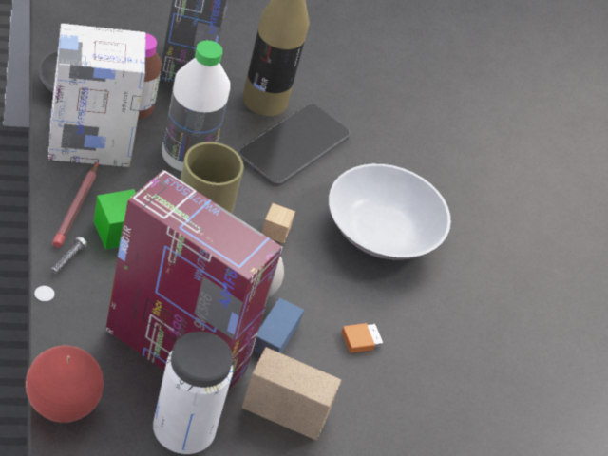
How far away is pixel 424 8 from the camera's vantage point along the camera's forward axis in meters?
2.113

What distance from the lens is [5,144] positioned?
262.8cm

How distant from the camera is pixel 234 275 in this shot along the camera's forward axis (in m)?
1.430

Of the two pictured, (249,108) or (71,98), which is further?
(249,108)

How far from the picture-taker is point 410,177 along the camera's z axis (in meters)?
1.820

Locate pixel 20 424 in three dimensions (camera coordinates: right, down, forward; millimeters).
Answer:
(-434, 300, 2246)

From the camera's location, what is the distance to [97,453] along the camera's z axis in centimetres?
150.5

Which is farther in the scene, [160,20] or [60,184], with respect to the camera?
[160,20]

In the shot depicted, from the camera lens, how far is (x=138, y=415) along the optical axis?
154.6 centimetres

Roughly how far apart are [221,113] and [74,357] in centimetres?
39.5

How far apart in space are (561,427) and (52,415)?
0.571 metres

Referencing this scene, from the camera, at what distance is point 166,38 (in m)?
1.847

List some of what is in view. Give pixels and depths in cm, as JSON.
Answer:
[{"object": "bottle", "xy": [196, 104], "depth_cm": 171.5}, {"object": "pencil", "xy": [75, 207], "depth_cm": 170.9}]

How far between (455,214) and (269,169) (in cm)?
24.1

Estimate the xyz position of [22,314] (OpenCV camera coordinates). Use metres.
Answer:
(-0.458, 0.141, 2.385)

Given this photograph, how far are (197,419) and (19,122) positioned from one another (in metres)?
1.308

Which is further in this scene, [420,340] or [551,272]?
[551,272]

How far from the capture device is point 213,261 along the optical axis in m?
1.437
